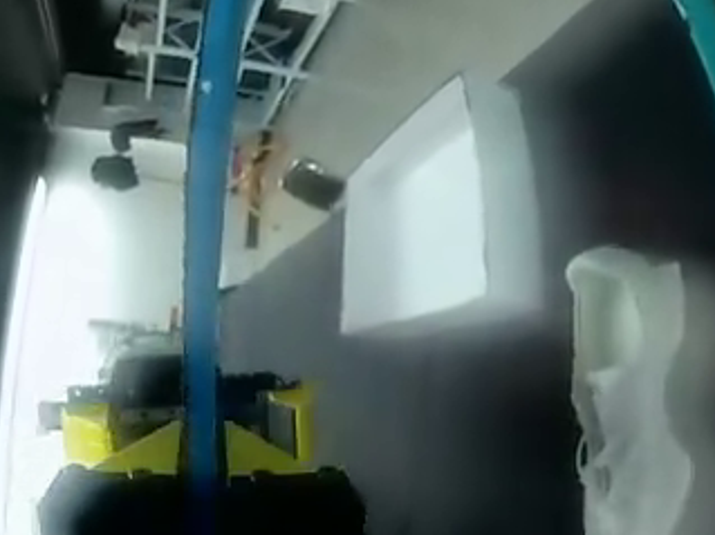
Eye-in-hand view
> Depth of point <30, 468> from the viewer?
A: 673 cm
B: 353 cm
B
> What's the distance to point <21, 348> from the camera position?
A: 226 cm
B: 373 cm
B
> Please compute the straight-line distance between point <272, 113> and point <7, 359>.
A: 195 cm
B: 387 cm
B
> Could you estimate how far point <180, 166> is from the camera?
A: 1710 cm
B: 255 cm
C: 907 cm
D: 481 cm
D
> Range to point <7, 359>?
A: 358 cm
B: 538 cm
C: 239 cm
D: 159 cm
A
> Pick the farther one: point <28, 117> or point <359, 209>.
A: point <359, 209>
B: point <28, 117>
B
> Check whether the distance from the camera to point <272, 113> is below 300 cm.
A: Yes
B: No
B
